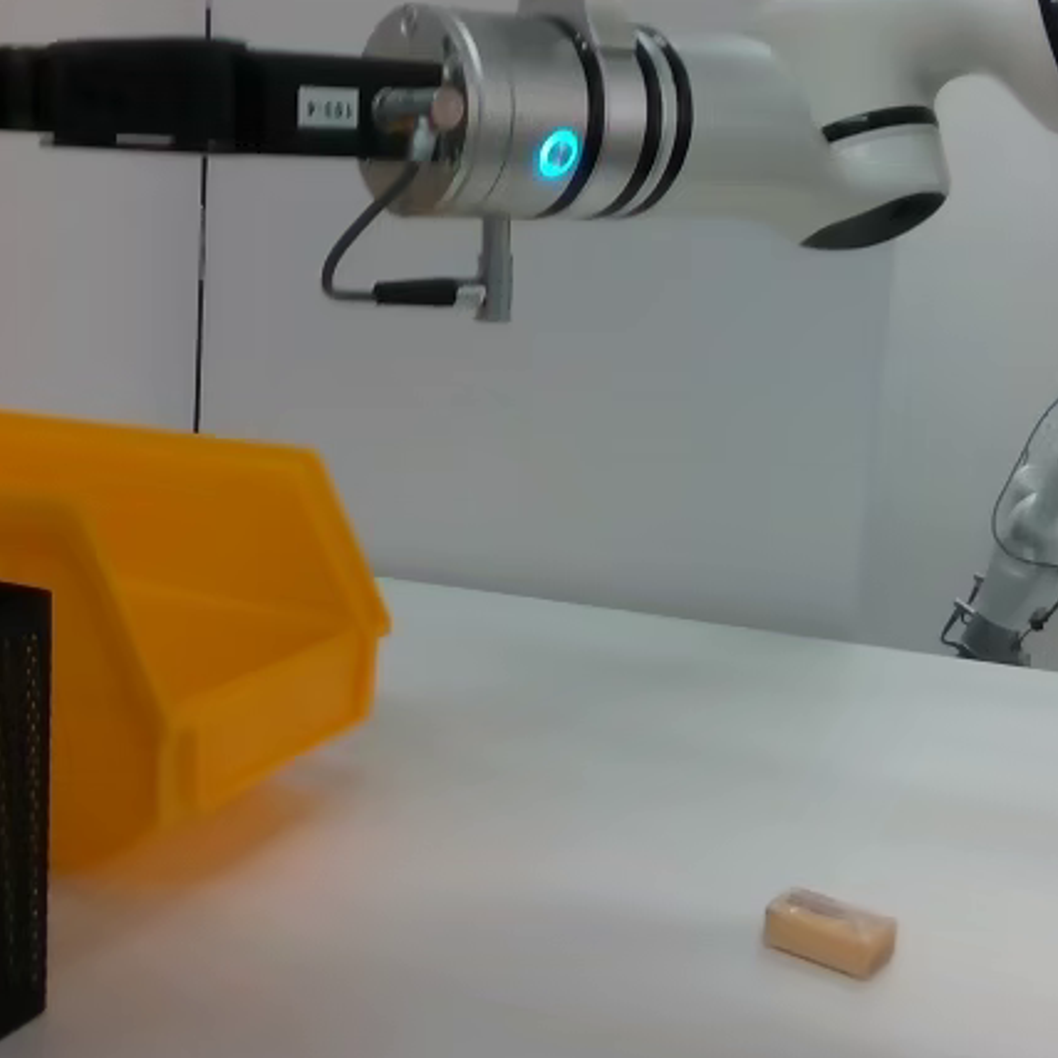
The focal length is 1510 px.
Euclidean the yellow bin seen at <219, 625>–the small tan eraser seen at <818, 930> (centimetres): 23.9
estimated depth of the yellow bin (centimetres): 55.8
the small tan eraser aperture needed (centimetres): 1.8
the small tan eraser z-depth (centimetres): 43.2
